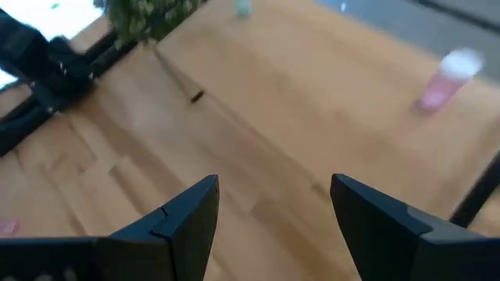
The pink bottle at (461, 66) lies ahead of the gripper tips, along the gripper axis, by 116 millimeters.
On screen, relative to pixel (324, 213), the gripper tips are higher.
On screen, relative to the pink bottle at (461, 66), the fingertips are lower.
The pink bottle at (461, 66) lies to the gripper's right.
